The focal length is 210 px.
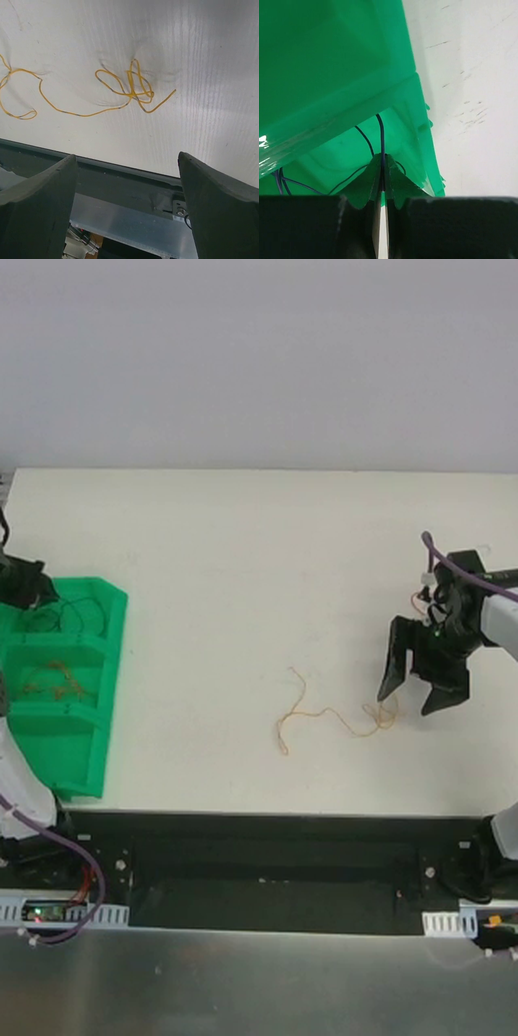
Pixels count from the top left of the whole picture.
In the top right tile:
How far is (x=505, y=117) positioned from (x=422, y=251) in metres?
0.326

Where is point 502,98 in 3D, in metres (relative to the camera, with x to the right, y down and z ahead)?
(0.145, -0.040, 0.272)

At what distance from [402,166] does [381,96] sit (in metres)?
0.161

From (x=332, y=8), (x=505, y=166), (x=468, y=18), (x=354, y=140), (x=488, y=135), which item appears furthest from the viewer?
(x=505, y=166)

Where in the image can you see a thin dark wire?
(381,132)

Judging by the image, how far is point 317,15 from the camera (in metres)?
0.131

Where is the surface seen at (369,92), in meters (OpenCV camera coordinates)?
(-0.008, -0.016, 0.090)

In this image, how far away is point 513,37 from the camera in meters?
0.214

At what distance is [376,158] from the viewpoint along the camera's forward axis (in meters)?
0.129

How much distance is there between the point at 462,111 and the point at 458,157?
0.097 m

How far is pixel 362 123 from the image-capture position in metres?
0.200

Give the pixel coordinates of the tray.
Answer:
[319, 64]

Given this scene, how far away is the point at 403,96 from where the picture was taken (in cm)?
9.9

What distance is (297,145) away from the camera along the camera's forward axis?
0.301 ft

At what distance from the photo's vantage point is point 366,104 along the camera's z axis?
0.305 feet

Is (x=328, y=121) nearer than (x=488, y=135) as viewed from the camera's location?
Yes

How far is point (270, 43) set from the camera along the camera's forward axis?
0.423 feet

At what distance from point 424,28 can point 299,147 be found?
0.132 m

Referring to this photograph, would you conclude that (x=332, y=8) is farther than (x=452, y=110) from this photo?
No
